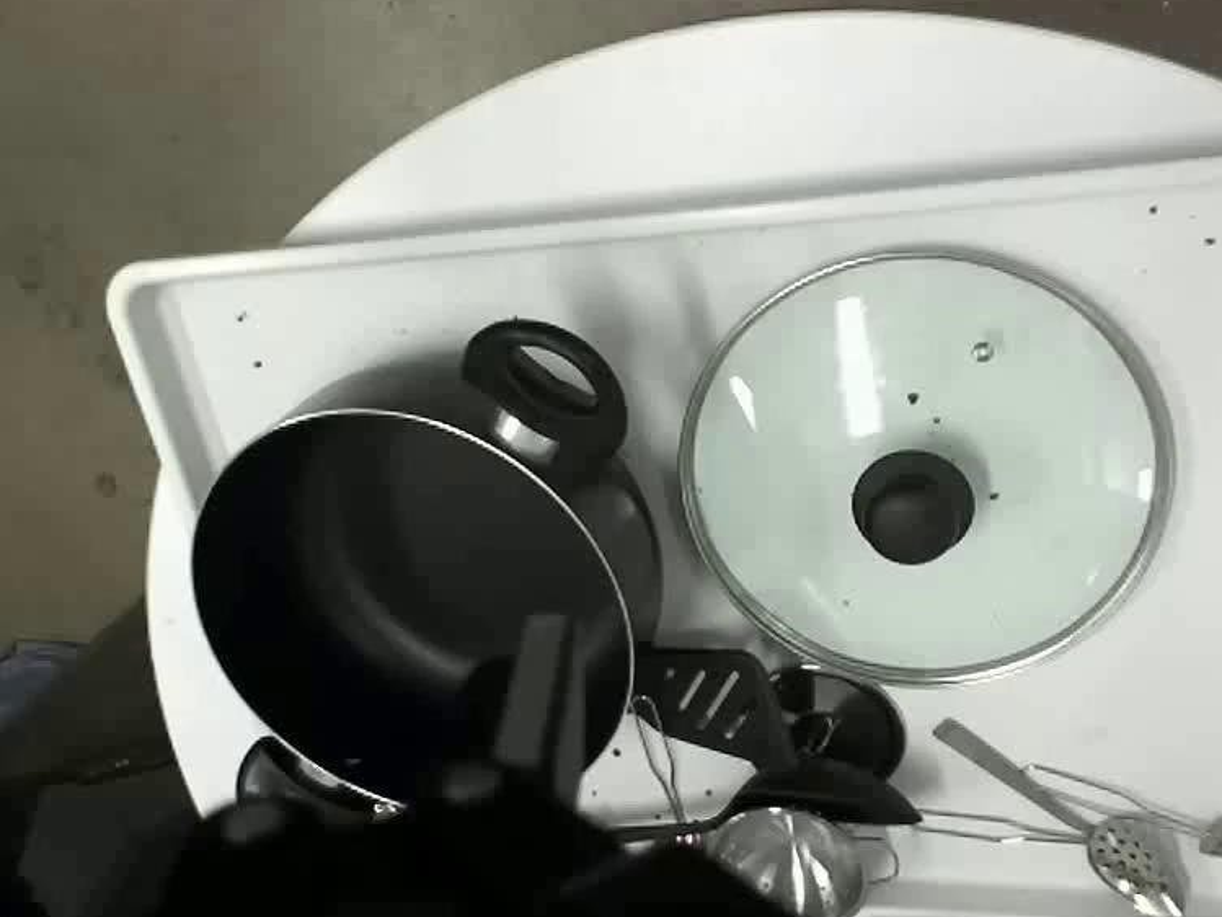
**Find the true width of the dark round knob at pixel (912, 496). Measure in metres.**
0.055 m

**is the lid at pixel (927, 423) over 0.11 m wide**
Yes

**From where this photo was taken, how far away is the pot at pixel (426, 513) in metres?**
0.719 m

